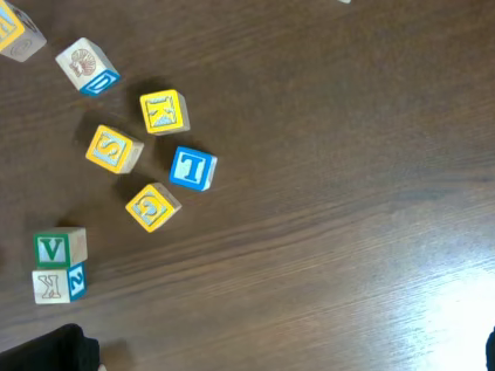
Prompt: After a 90-degree clockwise rotation of the image, is the cube at (84, 63) positioned above or below the blue block at (194, 164)?
Response: above

Prompt: Measuring horizontal pixel position from the image's left edge, is the blue block at (194, 164) farther from that edge than the cube at (84, 63)?
Response: yes

